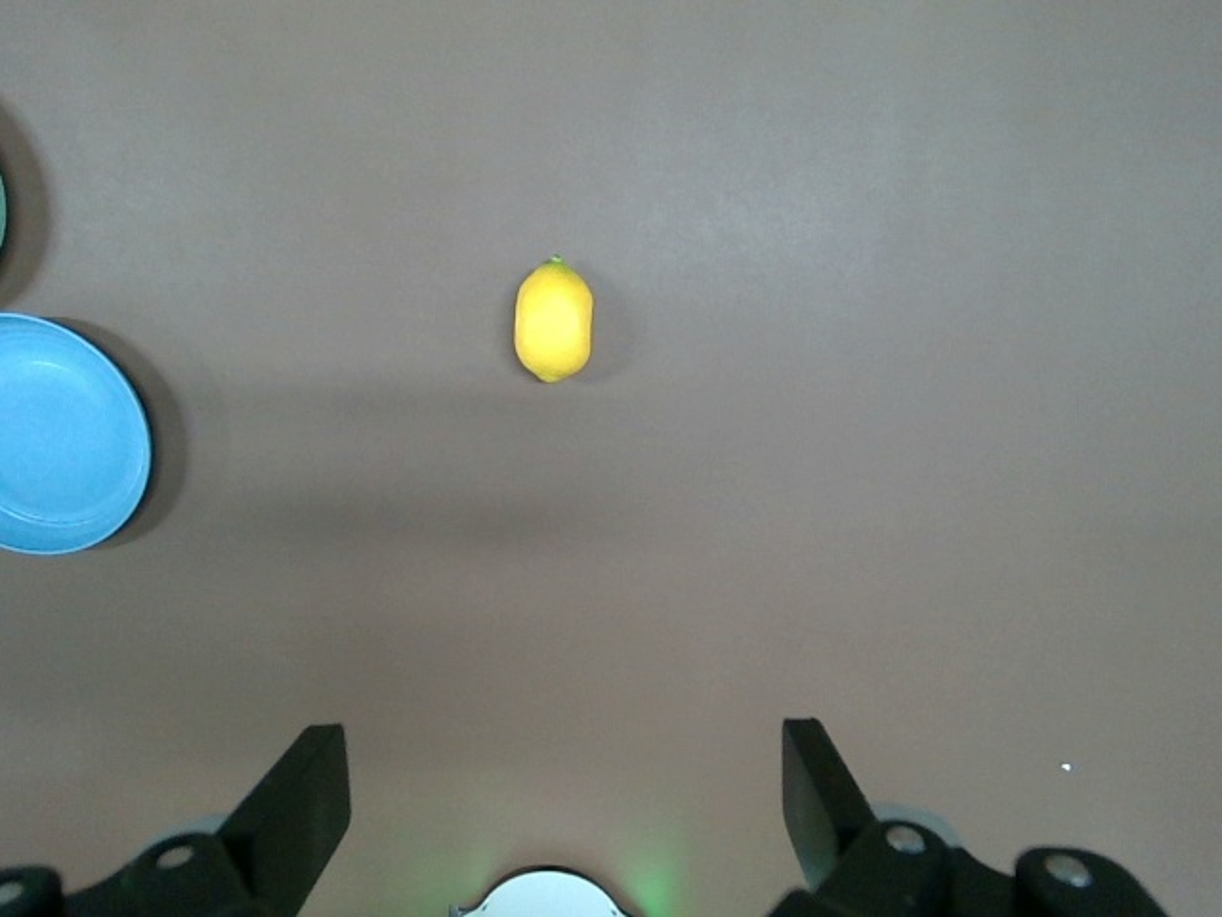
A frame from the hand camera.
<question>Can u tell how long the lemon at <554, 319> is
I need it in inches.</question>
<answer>Probably 3.6 in.</answer>
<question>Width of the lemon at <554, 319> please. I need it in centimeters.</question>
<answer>Maybe 5.5 cm.</answer>
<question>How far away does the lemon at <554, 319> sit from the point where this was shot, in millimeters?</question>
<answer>It's roughly 540 mm from the lens.</answer>
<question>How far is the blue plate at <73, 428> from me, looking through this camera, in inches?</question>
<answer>Approximately 23.9 in.</answer>
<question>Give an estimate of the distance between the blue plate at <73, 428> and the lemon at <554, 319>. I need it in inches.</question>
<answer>Straight line: 16.4 in.</answer>
